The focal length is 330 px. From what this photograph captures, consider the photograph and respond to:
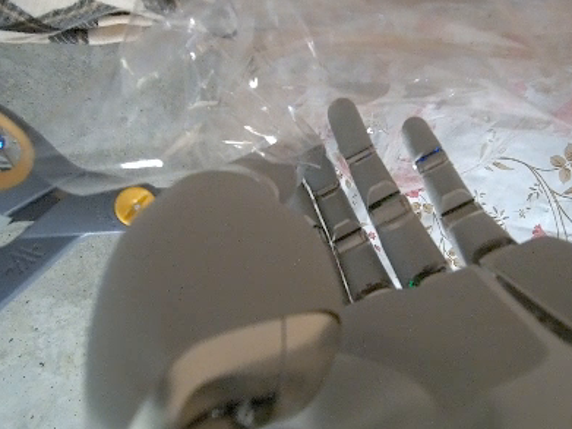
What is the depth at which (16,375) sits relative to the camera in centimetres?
84.6

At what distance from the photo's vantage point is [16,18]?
291 mm

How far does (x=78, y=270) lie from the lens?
2.842ft

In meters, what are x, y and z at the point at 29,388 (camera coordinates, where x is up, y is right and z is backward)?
(-0.381, -0.600, -0.871)

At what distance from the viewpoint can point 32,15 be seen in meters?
0.29

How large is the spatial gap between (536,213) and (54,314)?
3.430 feet

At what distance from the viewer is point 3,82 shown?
2.216ft

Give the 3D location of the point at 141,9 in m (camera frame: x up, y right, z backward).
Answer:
(0.126, -0.095, -0.231)

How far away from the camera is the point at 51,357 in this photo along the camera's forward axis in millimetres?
884

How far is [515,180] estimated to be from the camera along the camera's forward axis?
1.630ft

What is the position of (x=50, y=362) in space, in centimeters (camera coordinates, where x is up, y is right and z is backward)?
(-33.1, -56.5, -88.5)

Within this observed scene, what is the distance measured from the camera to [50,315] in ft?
2.81

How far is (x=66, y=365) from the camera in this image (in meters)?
0.91
